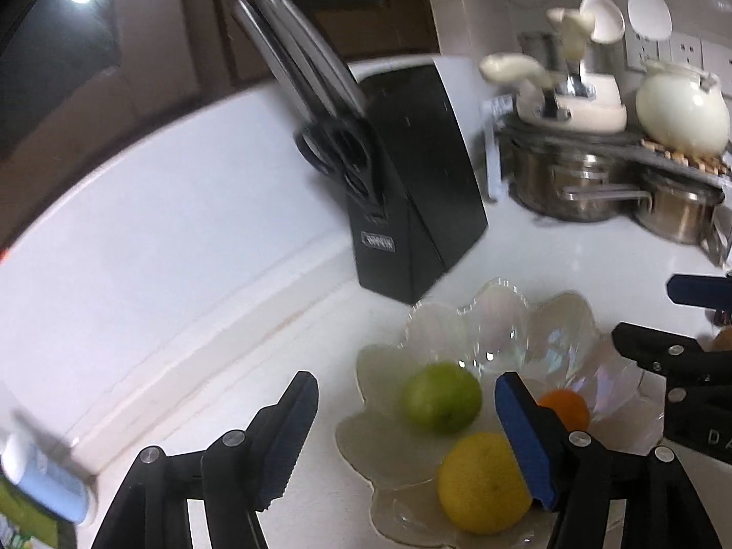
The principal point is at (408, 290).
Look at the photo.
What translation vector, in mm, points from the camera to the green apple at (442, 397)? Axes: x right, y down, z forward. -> (22, 62, 185)
